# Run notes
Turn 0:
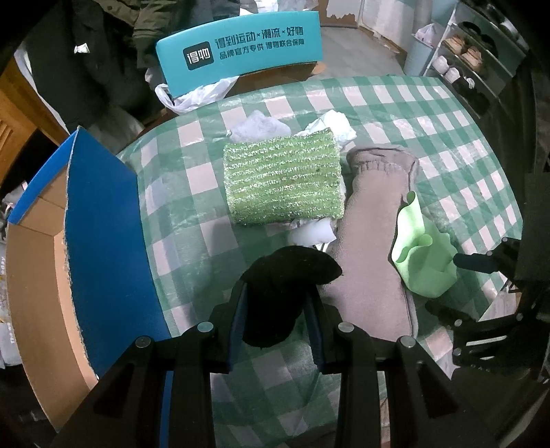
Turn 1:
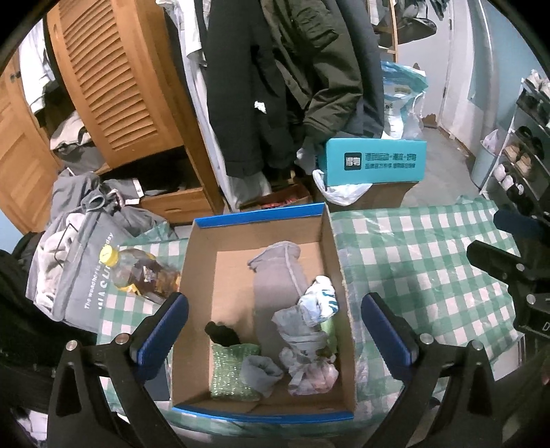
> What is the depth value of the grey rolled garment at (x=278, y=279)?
around 32.5 centimetres
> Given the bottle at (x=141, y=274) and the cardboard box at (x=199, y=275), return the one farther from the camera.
the cardboard box
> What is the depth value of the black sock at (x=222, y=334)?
around 28.4 centimetres
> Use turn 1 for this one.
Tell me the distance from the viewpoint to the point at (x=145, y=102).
around 47.0 centimetres
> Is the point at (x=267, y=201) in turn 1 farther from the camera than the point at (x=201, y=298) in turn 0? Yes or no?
yes
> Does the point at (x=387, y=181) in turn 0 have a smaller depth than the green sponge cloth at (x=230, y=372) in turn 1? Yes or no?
yes
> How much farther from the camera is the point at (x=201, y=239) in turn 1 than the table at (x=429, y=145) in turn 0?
12.4 centimetres
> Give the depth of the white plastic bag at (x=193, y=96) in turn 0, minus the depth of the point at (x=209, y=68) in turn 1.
-6.8 centimetres
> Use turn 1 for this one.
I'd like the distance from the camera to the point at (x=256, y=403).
around 24.4 centimetres
